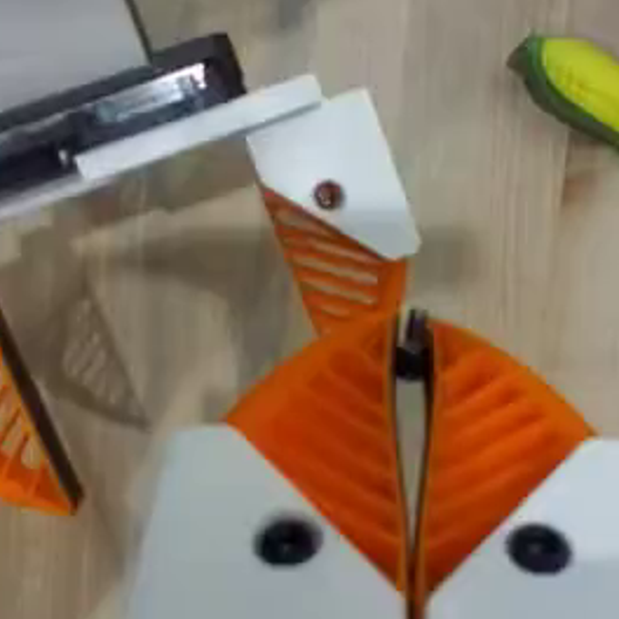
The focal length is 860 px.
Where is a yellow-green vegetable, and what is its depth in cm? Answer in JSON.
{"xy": [582, 87], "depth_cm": 41.9}
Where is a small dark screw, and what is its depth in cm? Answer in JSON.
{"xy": [327, 193], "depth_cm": 26.7}
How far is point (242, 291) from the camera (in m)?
0.439
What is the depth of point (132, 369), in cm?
43.6
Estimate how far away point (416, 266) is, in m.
0.449
